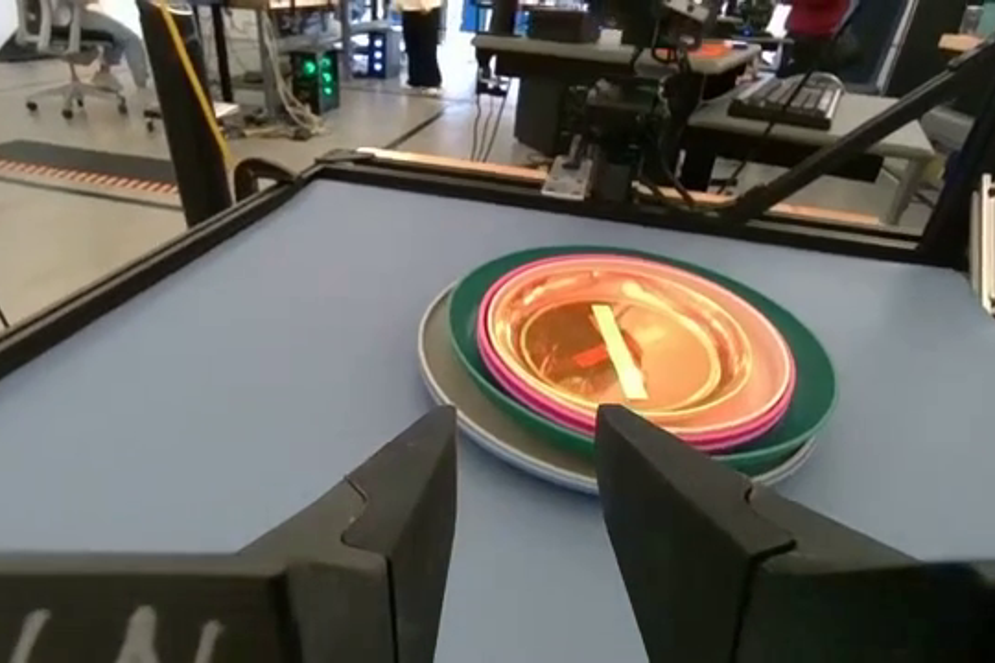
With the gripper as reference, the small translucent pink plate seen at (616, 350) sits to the right.
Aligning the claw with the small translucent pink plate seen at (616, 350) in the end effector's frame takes 8.1 centimeters to the right and 8.1 centimeters down.
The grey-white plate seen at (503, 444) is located 21.6 centimeters from the end effector's fingertips.
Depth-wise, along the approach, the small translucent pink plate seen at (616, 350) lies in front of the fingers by 25.6 centimeters.
